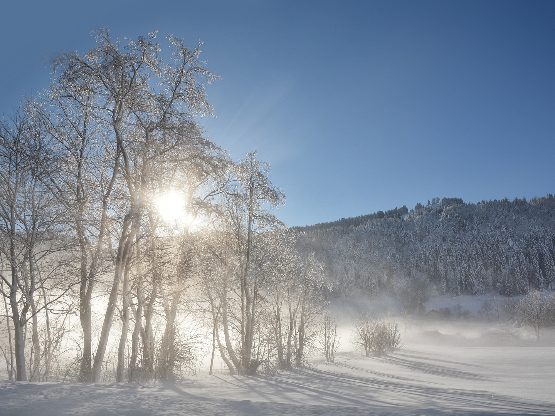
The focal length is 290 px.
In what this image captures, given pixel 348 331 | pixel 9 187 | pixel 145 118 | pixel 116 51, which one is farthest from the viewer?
pixel 348 331

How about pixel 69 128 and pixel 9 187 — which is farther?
pixel 69 128

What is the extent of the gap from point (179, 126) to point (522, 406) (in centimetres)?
1032

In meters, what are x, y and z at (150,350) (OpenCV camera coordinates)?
(-4.37, 4.90, 10.04)

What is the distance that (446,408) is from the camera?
3.44 meters

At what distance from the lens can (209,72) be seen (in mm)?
8851

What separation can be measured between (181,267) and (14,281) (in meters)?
3.59

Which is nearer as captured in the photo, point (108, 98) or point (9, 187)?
point (9, 187)

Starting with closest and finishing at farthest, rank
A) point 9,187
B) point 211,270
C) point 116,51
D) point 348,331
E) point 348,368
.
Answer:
point 9,187 → point 116,51 → point 211,270 → point 348,368 → point 348,331

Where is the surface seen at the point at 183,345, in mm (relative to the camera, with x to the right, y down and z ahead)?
(-3458, 5053, 10735)

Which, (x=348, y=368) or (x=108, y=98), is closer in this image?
(x=108, y=98)

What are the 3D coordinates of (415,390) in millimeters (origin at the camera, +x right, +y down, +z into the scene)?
(5339, 7051, 11346)

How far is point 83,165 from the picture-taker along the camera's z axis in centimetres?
956

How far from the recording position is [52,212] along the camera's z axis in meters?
6.83

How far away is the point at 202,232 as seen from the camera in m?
10.1

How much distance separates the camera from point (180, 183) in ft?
31.0

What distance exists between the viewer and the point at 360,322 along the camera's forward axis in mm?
39067

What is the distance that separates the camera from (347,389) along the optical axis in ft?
26.4

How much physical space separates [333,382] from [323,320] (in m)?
22.6

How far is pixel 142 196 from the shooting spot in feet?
25.8

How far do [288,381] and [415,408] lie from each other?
8303mm

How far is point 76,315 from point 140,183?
3.92m

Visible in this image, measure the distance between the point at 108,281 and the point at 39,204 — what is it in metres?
2.37
